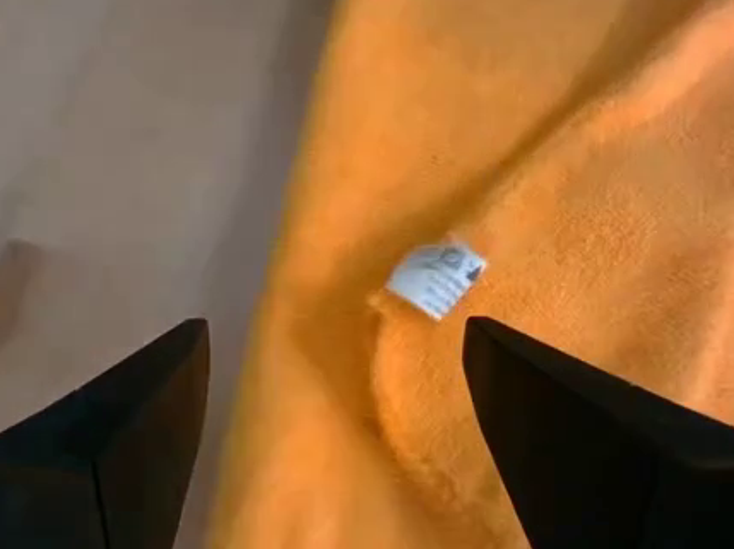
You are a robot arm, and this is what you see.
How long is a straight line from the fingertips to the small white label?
~0.045 metres
